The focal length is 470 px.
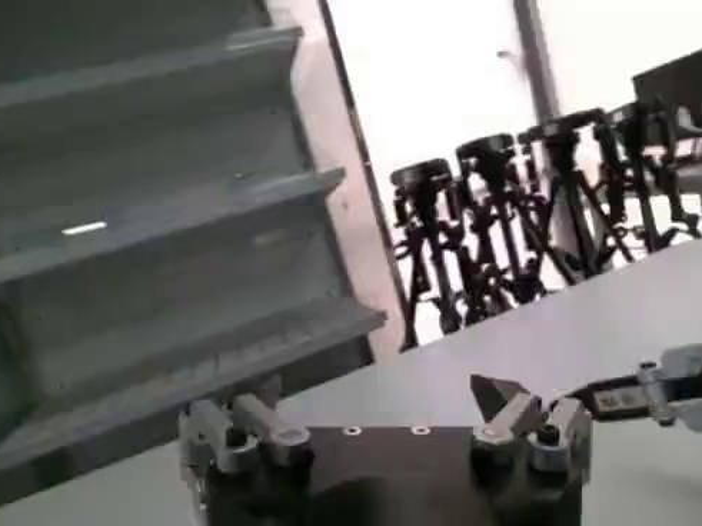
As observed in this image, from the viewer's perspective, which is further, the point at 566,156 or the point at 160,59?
the point at 566,156

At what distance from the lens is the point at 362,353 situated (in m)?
1.485

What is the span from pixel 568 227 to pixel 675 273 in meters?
1.079

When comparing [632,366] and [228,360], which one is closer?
[632,366]

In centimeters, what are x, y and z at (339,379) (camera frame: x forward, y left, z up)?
(63.0, 1.6, -15.6)

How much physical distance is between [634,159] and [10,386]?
1950 mm

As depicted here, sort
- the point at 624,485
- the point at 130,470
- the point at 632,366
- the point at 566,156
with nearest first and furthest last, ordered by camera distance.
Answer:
the point at 624,485, the point at 632,366, the point at 130,470, the point at 566,156

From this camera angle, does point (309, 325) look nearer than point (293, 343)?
No

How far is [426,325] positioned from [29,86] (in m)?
1.219

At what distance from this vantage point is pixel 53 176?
1.292 metres

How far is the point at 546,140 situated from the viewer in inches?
59.56

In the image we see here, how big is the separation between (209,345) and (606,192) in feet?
4.120

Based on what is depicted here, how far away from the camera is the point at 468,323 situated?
1.272 m

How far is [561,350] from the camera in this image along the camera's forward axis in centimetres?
52.8

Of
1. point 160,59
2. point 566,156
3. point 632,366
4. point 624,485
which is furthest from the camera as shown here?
point 566,156

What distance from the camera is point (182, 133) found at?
1.388 m

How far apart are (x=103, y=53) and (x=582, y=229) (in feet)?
5.012

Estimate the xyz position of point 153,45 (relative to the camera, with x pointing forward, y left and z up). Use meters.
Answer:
(1.361, 0.572, 0.630)

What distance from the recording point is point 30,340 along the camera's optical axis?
125.3cm

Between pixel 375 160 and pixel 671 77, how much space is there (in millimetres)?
1299

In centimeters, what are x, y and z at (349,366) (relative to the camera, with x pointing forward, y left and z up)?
(147.3, 0.5, -32.4)

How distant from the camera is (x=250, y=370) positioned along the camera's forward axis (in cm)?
105.7

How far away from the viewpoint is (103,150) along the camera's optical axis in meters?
1.327
